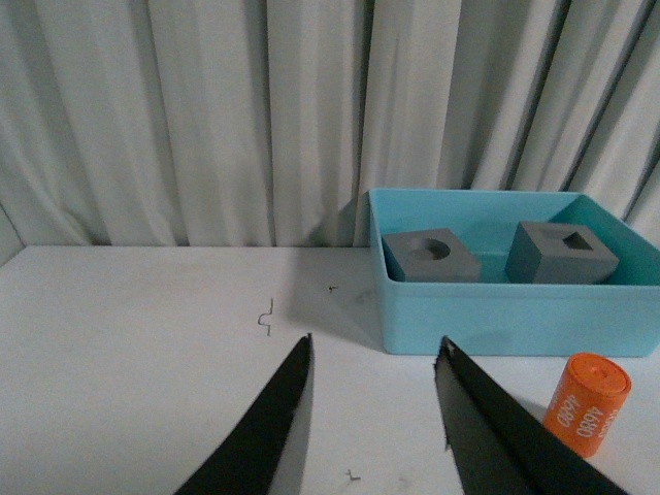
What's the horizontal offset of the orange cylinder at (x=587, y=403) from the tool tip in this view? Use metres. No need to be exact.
0.19 metres to the right
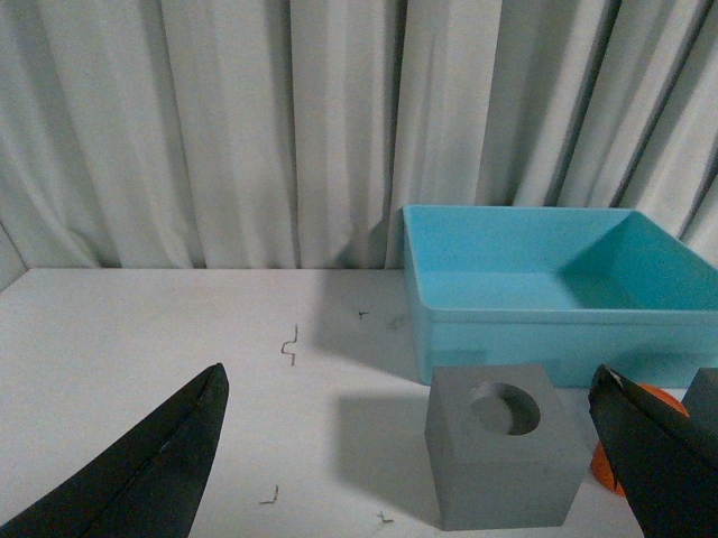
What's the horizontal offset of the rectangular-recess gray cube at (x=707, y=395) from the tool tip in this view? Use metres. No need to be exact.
0.28 metres to the right
